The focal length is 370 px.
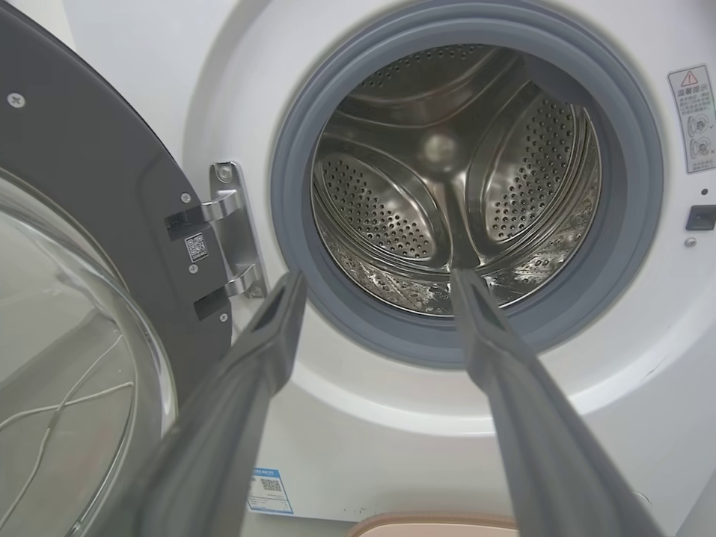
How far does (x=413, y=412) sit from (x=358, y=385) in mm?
74

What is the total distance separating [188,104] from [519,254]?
24.54 inches

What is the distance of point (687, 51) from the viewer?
234mm

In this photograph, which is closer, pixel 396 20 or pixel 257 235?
pixel 396 20

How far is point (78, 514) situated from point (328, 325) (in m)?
0.245

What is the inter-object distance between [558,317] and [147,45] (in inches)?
16.96

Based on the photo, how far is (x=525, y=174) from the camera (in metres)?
0.667

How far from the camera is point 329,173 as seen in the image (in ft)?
2.384

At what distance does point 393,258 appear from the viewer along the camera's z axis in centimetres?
77.5

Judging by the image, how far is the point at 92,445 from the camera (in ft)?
0.911

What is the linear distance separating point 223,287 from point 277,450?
0.265 meters

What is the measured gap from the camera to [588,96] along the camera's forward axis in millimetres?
285

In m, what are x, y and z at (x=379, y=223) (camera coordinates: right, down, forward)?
(0.044, -0.092, 0.759)

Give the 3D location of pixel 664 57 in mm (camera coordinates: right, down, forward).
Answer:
(221, -153, 239)

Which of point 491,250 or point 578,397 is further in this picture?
point 491,250

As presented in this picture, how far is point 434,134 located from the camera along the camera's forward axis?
2.144 feet

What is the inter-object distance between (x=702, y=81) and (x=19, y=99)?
17.35 inches

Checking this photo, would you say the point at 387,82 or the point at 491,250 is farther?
the point at 491,250

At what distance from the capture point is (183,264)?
0.998 feet

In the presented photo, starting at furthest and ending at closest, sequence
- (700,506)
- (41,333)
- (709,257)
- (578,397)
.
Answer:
(700,506) → (578,397) → (709,257) → (41,333)

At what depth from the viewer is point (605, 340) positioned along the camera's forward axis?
14.01 inches

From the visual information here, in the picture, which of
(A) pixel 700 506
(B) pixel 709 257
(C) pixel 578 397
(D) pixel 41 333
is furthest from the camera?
(A) pixel 700 506

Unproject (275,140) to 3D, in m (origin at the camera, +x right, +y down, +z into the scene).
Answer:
(-0.073, -0.112, 0.328)
